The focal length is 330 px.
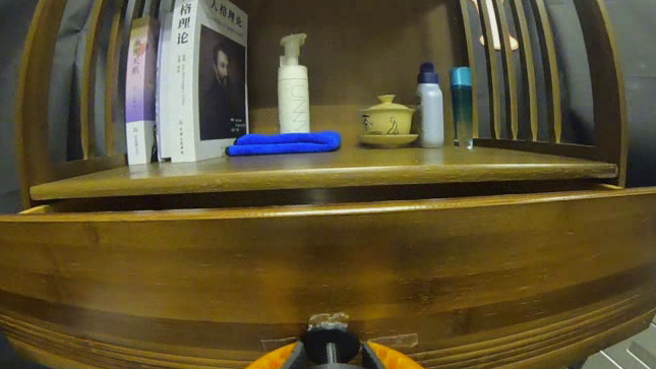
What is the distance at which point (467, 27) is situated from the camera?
504 millimetres

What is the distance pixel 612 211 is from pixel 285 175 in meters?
0.206

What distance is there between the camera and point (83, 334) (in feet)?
0.472

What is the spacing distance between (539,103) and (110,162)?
54.4 cm

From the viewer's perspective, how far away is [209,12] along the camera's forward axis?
14.03 inches

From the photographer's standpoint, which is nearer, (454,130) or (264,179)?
(264,179)

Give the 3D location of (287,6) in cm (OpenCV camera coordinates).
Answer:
(-7.4, -37.3, 52.2)

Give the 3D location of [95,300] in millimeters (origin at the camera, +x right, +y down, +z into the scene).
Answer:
(-129, 70, 140)

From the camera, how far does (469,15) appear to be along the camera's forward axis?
49.2 centimetres

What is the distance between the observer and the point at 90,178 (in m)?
0.258

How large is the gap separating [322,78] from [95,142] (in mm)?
378

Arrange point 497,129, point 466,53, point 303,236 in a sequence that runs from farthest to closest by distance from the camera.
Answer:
point 466,53 → point 497,129 → point 303,236

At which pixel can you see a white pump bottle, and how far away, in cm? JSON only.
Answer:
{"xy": [293, 85], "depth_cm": 44.1}

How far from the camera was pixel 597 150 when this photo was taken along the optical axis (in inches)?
9.43

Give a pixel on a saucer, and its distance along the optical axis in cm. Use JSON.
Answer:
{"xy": [389, 141], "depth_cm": 44.1}

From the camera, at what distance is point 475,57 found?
0.507 meters

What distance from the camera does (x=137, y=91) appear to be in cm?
37.3

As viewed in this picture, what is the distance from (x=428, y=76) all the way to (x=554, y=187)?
278 millimetres

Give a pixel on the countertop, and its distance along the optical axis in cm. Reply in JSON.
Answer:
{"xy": [323, 173], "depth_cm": 21.8}

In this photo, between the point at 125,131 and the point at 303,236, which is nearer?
the point at 303,236

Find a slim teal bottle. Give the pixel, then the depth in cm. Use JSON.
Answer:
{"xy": [462, 104], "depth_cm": 46.6}

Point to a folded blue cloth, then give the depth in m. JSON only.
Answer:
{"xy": [284, 143], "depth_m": 0.410}
